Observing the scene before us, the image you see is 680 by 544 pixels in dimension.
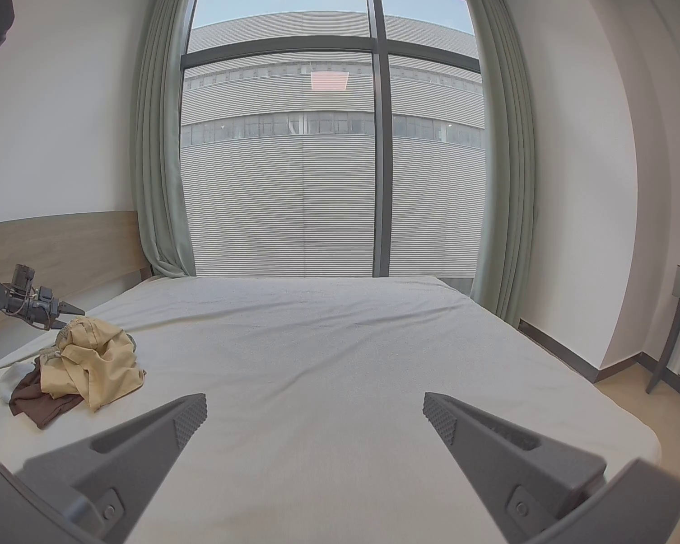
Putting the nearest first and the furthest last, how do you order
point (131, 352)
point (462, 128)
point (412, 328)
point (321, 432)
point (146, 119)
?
point (321, 432), point (131, 352), point (412, 328), point (146, 119), point (462, 128)

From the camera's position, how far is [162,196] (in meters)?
1.215

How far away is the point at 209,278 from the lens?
4.605ft

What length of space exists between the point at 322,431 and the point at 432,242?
1.420m

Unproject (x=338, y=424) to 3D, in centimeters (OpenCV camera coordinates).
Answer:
(0.2, 29.3, 40.1)

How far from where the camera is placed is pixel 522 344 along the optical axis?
673mm

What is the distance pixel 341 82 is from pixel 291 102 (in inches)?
14.65

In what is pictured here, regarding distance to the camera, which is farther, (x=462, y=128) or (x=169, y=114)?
(x=462, y=128)

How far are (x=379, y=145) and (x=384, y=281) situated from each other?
0.868m

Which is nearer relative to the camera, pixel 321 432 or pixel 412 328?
pixel 321 432

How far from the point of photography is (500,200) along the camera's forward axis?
54.27 inches

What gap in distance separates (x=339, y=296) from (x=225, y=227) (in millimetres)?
951

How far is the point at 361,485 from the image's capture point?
0.907 feet

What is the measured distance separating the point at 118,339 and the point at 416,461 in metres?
0.805

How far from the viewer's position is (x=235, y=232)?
1488 mm

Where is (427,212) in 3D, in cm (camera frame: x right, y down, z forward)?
(58.2, -39.2, 149.7)

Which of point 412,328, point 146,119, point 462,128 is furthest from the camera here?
point 462,128

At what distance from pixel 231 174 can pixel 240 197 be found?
0.174 meters

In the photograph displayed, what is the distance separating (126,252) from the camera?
109.1cm

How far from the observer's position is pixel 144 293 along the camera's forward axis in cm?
100.8

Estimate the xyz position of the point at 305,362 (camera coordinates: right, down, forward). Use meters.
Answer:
(-0.089, 0.242, 0.599)

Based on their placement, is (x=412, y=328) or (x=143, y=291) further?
(x=143, y=291)

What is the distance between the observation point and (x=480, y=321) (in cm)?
86.4
